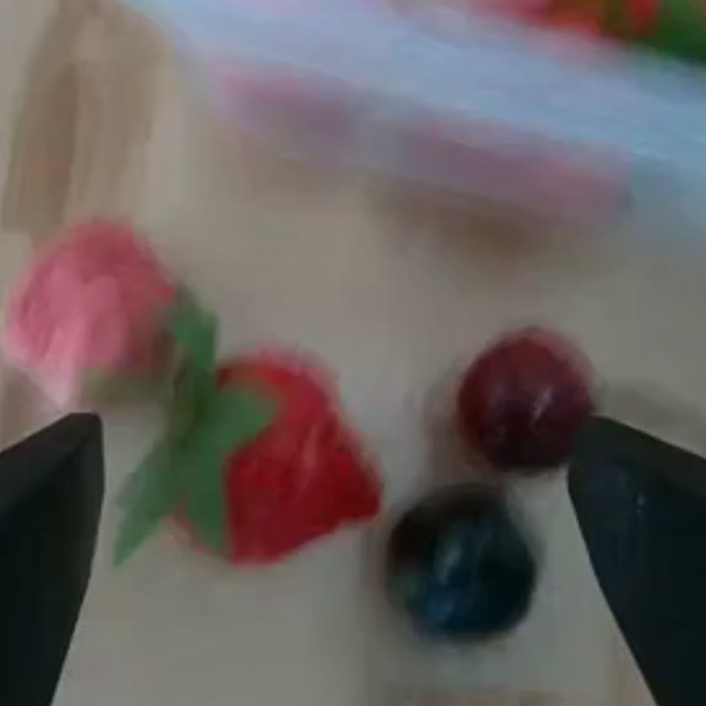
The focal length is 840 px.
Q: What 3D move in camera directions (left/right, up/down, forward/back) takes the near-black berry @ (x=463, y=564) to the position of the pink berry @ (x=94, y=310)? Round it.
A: 0.05 m to the left; 0.04 m up; 0.00 m forward
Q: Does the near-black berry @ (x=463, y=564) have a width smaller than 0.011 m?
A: No
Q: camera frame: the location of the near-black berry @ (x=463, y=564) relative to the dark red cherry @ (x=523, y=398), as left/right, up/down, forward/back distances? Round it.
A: 0.01 m to the left; 0.02 m down; 0.01 m back
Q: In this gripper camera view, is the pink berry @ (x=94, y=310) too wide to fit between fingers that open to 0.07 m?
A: No
